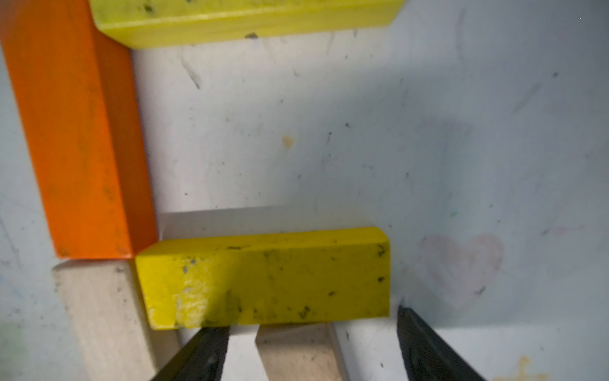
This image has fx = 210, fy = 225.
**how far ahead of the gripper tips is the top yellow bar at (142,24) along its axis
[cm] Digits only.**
1.2

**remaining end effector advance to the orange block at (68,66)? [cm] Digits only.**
1.0

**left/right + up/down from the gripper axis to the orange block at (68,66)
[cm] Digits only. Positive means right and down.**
-7.2, -9.2

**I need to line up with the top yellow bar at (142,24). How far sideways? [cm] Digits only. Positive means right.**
-4.8

